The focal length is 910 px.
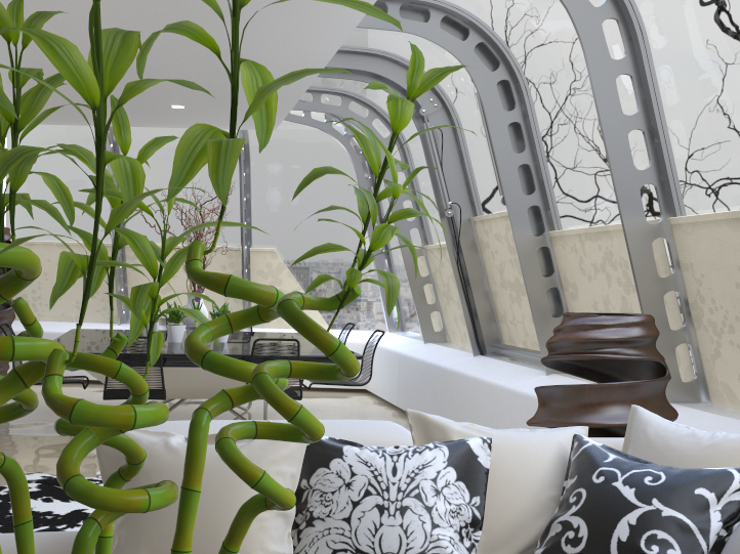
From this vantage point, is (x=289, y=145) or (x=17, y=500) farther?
(x=289, y=145)

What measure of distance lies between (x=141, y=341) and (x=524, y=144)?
3.76m

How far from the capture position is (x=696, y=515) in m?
2.24

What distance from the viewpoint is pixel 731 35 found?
4.15 meters

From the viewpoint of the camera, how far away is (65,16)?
18.4ft

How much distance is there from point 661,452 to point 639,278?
2.37 m

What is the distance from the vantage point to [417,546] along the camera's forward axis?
227 cm

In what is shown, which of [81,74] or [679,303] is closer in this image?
[81,74]

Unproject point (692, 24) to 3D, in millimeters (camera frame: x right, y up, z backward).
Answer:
(1535, 1203, -4399)

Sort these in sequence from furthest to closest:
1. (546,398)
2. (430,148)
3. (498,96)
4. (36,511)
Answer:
(430,148), (498,96), (36,511), (546,398)

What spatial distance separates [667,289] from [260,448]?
320 cm

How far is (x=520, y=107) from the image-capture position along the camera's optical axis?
6.37 meters

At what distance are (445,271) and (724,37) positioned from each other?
492 cm

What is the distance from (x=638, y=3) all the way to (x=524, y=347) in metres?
3.32

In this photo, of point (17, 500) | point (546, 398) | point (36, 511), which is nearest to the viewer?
point (17, 500)

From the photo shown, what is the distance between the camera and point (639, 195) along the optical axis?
192 inches

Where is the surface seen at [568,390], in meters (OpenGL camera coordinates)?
(0.87, -0.50, -3.96)

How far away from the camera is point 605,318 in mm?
3993

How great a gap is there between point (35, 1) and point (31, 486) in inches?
114

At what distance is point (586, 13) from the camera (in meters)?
4.81

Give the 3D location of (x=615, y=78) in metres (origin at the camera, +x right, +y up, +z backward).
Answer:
(1.29, 1.04, -4.85)

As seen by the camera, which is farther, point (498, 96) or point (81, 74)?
point (498, 96)

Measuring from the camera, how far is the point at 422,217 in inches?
368
